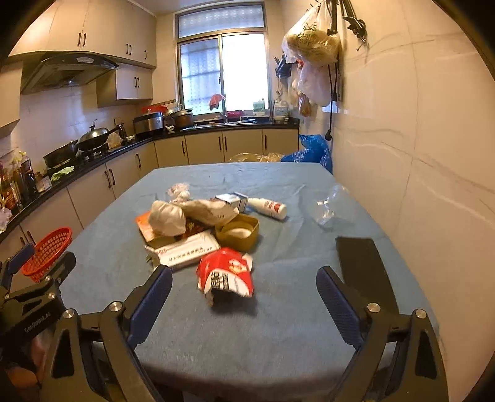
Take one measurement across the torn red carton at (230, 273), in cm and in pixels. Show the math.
Physical size: about 7.0 cm
Endpoints: (198, 281), (251, 268)
Size in the image = sqrt((251 - 198)^2 + (281 - 268)^2) = 55 px
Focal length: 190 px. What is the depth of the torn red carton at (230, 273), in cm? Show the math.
Depth = focal length * physical size / size in the image = 190 * 7.0 / 55 = 24.2 cm
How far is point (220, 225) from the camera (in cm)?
32.0
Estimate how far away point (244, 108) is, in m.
2.043
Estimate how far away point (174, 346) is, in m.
0.163
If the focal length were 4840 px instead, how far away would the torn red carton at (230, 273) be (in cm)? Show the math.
Depth = focal length * physical size / size in the image = 4840 * 7.0 / 55 = 616.0 cm
